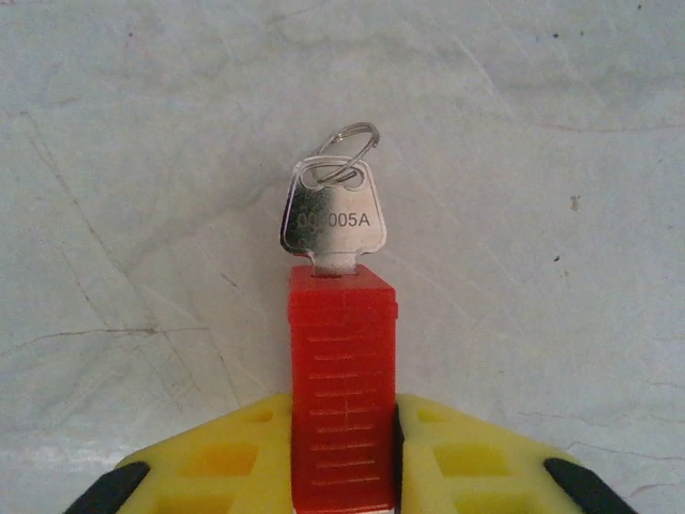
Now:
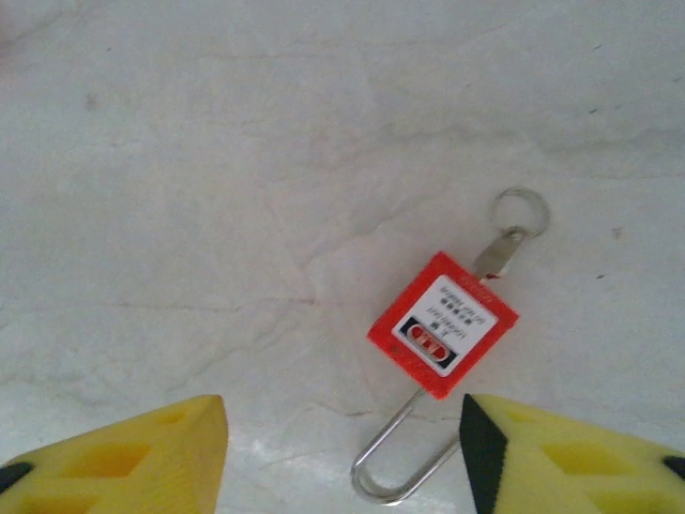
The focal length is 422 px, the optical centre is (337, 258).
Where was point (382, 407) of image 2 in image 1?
hidden
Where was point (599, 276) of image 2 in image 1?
[555, 259]
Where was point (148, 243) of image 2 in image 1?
out of view
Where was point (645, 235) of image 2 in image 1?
[602, 204]
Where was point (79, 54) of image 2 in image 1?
out of view
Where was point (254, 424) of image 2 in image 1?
out of view
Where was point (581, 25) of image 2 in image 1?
out of view
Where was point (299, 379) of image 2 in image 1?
hidden
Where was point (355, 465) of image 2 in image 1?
out of view
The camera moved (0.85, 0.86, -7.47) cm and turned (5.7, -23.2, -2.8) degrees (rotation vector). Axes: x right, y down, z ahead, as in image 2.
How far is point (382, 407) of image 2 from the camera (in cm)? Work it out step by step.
Same point in image 1: hidden, so can't triangulate
Estimated depth ≈ 18.5 cm
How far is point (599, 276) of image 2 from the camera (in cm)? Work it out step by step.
Same point in image 1: (555, 259)
Lens distortion: small
Corrected for the turn = (555, 259) rotated by (-5.7, 23.2, 2.8) degrees = (851, 331)
Disparity in x = 851 − 599 = 252 px
Pixels from centre = 851 − 337 = 514 px
Depth = (focal length × move right − pixels from centre × move ahead) / disparity = (422 × 0.85 − 514 × (-7.47)) / 252 = (358.7 − (-3839.58)) / 252 = 4198.28 / 252 = 16.7 cm
